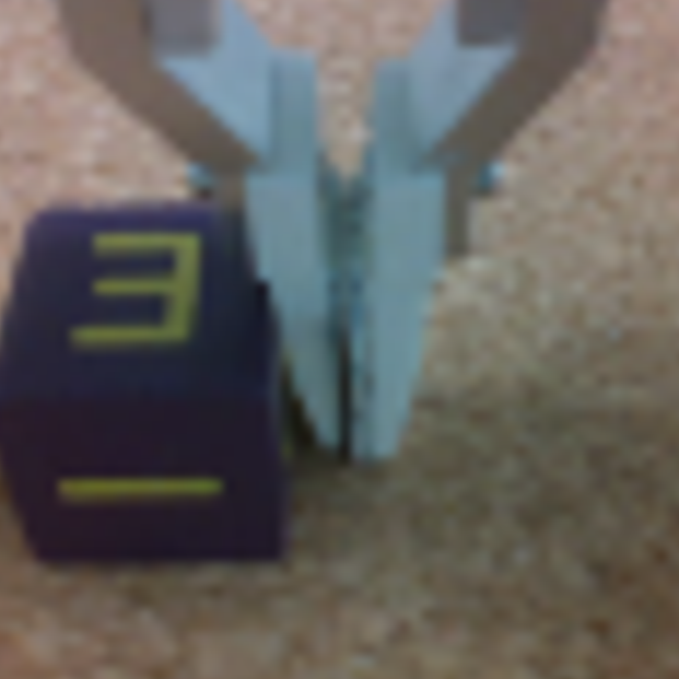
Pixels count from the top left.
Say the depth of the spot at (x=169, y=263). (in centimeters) approximately 16.9cm
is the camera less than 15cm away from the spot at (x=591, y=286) no
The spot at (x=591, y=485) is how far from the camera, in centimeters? approximately 17.9cm
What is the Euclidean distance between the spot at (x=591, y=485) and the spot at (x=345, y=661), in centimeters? approximately 4.6cm
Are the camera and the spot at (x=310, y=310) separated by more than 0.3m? no
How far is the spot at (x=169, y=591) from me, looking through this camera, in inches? approximately 6.6in
